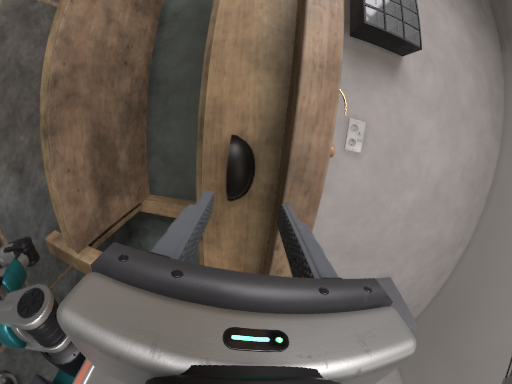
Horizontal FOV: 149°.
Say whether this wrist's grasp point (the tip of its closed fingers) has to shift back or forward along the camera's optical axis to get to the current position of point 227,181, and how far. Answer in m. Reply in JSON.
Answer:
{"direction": "forward", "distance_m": 0.061}

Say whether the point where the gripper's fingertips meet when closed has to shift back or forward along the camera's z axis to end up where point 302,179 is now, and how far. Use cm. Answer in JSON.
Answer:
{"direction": "forward", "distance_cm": 2.3}

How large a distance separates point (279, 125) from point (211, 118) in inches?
3.86

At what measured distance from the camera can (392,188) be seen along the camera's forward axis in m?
0.849

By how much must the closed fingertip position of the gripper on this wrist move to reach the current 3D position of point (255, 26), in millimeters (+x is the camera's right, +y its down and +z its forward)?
(9, -253, 2)

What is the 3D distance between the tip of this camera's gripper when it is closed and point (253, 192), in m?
0.095

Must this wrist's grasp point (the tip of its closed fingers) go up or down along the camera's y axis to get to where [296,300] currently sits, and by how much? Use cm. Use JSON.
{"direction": "down", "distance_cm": 2.3}

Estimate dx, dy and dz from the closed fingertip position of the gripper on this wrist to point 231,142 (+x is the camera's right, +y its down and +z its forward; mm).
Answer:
(-24, -85, 55)

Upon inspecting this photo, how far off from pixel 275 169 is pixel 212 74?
0.169 metres

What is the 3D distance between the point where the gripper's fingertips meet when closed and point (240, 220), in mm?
118

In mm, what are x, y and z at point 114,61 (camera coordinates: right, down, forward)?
(-495, -456, 447)

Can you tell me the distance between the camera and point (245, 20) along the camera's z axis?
0.206 m

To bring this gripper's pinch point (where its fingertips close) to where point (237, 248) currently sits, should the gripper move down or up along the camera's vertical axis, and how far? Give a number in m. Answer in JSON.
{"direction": "down", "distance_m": 0.085}

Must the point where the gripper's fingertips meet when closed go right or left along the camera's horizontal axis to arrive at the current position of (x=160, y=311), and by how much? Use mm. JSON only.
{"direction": "left", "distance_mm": 18}

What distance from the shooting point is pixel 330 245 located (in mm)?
991

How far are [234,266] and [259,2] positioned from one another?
0.458 m

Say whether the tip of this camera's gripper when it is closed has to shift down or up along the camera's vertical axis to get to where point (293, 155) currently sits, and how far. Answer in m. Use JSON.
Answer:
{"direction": "up", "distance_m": 0.059}

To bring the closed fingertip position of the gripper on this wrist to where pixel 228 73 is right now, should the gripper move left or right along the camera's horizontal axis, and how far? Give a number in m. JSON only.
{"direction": "left", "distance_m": 0.029}

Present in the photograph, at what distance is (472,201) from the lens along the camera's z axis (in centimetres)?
81.7

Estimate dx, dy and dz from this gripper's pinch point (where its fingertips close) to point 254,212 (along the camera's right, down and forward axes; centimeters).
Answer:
(0.8, 1.6, 10.6)
